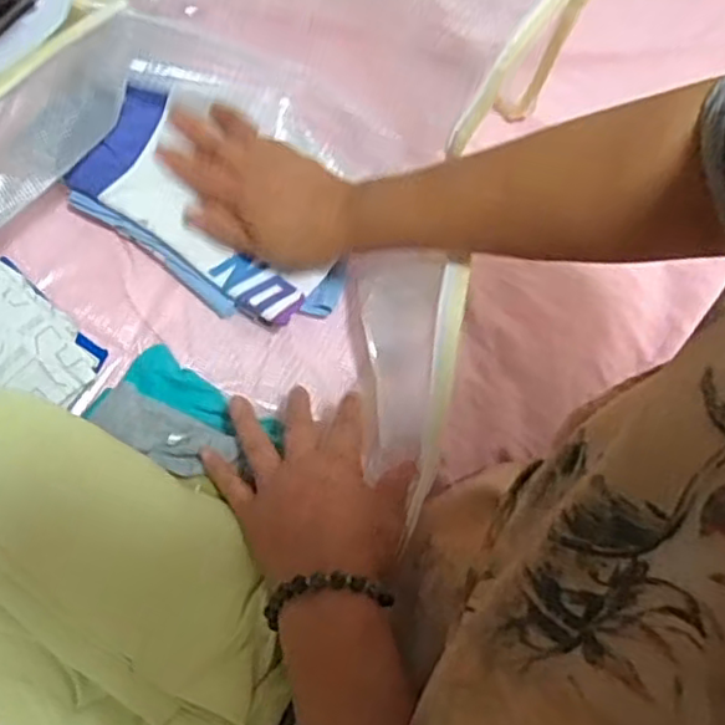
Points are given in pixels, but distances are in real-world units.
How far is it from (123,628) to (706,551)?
290 millimetres

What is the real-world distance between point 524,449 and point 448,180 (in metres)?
0.21

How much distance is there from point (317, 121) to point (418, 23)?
0.13 meters

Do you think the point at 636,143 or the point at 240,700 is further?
the point at 636,143

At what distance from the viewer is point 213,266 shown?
1.830 feet

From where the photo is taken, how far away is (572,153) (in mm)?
452

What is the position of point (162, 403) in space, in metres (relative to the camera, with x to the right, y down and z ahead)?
(-0.136, 0.028, 0.509)

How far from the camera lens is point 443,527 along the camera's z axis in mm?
476

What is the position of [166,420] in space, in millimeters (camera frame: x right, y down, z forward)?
(-132, 39, 504)

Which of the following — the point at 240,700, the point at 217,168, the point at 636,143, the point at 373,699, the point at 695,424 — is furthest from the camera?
the point at 217,168

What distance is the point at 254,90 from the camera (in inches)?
23.06

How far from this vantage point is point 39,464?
430 mm

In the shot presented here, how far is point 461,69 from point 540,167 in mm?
255

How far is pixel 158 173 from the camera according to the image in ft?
1.84

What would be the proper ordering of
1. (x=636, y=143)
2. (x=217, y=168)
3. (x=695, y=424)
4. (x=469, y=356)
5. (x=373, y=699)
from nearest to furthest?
1. (x=695, y=424)
2. (x=373, y=699)
3. (x=636, y=143)
4. (x=217, y=168)
5. (x=469, y=356)

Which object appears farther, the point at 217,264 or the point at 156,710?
the point at 217,264

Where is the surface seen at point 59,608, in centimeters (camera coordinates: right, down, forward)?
(-16.0, 13.0, 38.5)

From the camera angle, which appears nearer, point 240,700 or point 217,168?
point 240,700

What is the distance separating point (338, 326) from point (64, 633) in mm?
301

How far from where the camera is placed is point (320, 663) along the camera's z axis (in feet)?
1.20

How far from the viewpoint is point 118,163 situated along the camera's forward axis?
0.56 m

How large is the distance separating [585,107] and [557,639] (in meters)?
0.57

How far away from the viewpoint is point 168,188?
1.827ft
